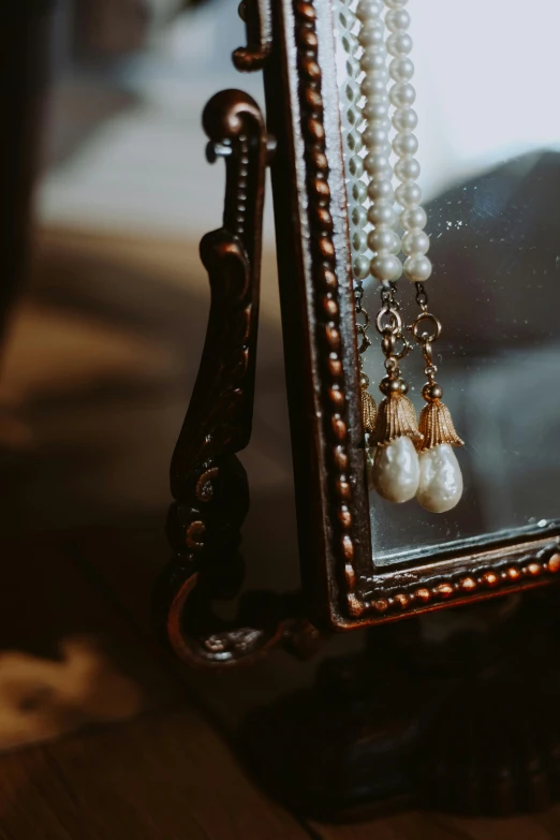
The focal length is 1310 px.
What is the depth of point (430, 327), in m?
0.289
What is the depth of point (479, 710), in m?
0.310
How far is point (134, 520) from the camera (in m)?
0.367
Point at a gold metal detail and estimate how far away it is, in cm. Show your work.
Pixel: (395, 421)
Opposite edges: (385, 445), (403, 394)
Size in the image = sqrt((403 - 385)^2 + (445 - 394)^2) = 54 px
Actual size: about 1.2 cm
Depth = focal length * actual size / size in the image = 1310 * 1.2 / 54 = 29.1 cm
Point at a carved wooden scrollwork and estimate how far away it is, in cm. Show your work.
Pixel: (224, 425)
Opposite edges: (216, 661), (237, 90)
Size in the image = sqrt((237 - 216)^2 + (661 - 90)^2) = 571 px
Actual size: about 12.1 cm
Depth = focal length * actual size / size in the image = 1310 * 12.1 / 571 = 27.8 cm
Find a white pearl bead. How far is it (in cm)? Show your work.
Pixel: (439, 480)
Opposite edges: (438, 512), (442, 443)
Size in the image = sqrt((442 - 438)^2 + (512 - 443)^2) = 69 px
Actual size: about 1.5 cm
Depth = focal length * actual size / size in the image = 1310 * 1.5 / 69 = 28.5 cm
